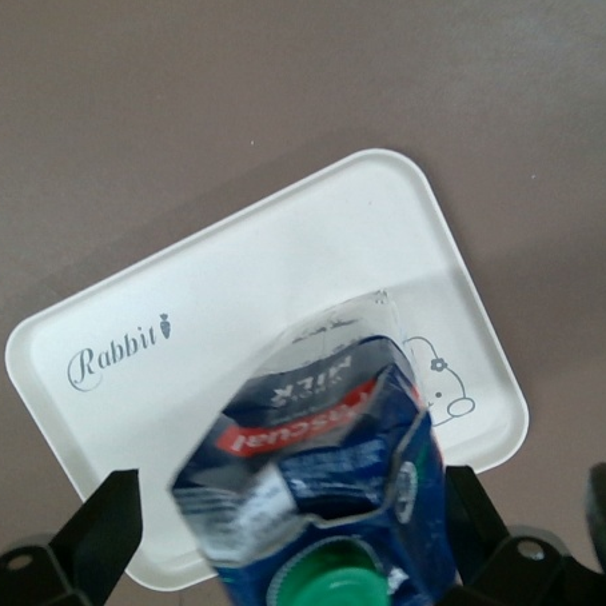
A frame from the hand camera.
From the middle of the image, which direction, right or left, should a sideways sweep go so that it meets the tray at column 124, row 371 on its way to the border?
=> Left.
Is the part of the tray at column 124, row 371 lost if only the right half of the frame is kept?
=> Yes.
